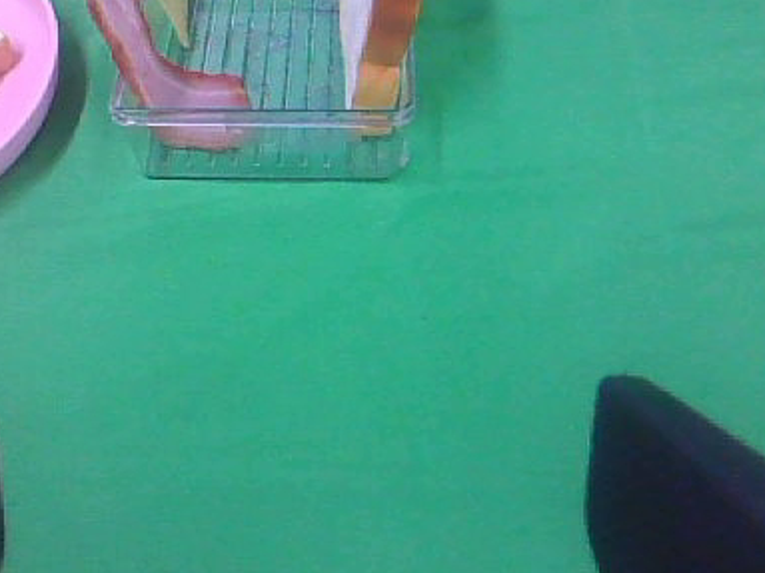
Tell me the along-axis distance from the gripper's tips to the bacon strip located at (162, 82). About 36.1 centimetres.
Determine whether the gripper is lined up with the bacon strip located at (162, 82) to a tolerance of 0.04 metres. Nope.
